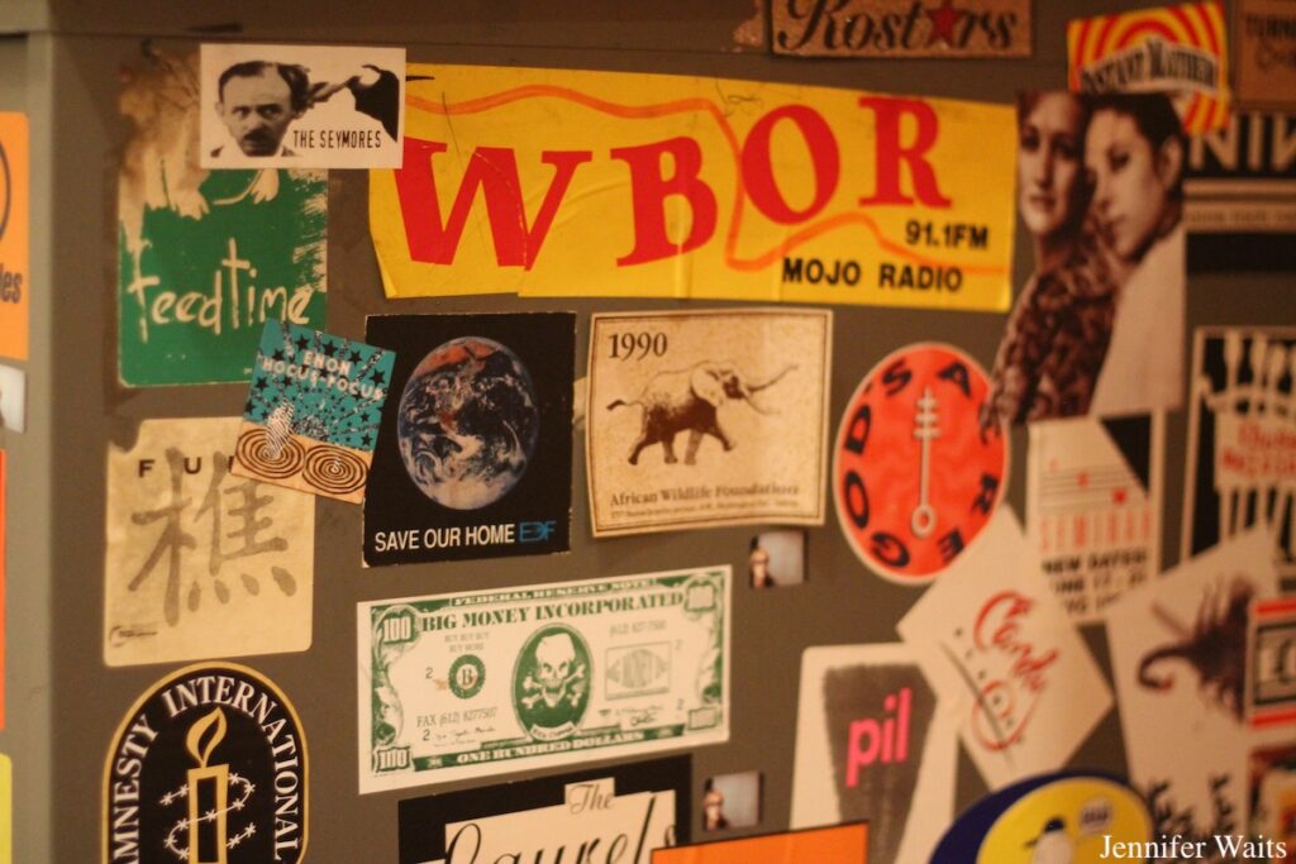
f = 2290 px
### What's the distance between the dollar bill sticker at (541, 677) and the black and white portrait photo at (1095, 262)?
31.8 centimeters.

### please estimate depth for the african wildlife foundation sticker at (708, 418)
96.6 centimeters.

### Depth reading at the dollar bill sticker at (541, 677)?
94.7 centimeters.

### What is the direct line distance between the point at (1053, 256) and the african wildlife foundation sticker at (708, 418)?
18.4 centimeters.

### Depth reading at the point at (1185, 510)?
107.6 centimeters.

